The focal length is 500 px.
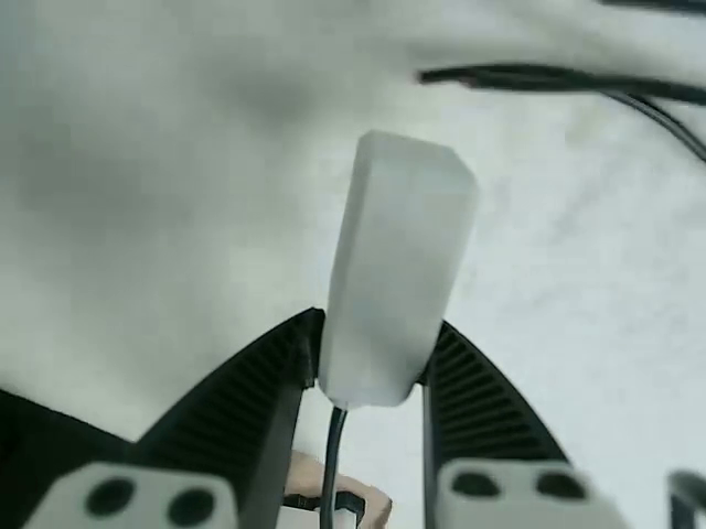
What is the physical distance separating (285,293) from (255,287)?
0.011 m

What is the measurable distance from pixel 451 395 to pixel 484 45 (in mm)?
89

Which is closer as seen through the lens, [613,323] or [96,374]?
[613,323]

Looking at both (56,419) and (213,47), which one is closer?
(213,47)

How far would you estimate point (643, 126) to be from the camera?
0.139 metres

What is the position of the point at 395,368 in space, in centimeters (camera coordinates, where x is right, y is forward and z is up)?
(1.1, 11.8, -2.6)

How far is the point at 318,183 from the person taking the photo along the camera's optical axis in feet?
0.521

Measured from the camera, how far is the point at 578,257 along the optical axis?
0.167 m

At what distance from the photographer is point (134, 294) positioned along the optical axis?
0.196 m

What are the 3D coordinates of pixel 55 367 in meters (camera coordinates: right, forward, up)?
(-0.132, 0.228, -0.050)

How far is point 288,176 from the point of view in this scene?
15.9 cm

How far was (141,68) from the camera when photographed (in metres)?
0.142

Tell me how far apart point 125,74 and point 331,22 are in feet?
0.201

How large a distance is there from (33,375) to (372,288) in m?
0.202

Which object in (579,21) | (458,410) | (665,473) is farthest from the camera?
(665,473)

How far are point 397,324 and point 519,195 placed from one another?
0.226 ft

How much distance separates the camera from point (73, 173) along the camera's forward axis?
0.543ft

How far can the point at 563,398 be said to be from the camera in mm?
210

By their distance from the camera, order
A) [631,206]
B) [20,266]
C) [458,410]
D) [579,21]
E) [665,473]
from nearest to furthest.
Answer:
1. [458,410]
2. [579,21]
3. [631,206]
4. [20,266]
5. [665,473]

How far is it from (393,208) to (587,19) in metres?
0.074

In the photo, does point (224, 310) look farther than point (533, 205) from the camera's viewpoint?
Yes

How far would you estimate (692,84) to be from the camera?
131 mm

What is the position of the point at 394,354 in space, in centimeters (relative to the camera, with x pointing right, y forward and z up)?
(1.1, 11.6, -2.2)
